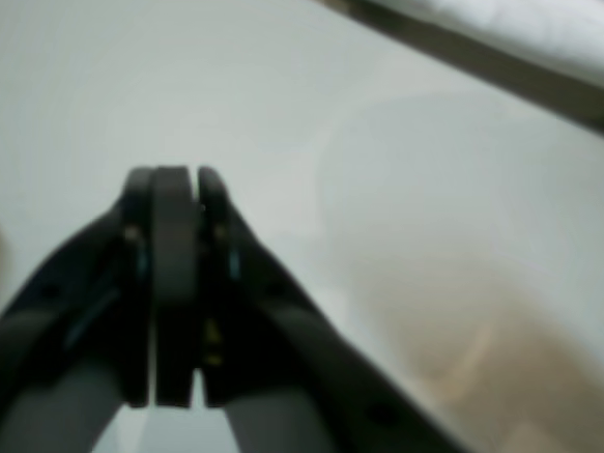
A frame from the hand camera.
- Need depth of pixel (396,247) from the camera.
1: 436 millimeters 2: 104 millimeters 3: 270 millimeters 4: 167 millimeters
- 4
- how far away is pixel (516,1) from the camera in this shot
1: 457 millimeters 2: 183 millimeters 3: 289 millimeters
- 2
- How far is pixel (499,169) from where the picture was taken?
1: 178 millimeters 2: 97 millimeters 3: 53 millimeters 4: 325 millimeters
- 1
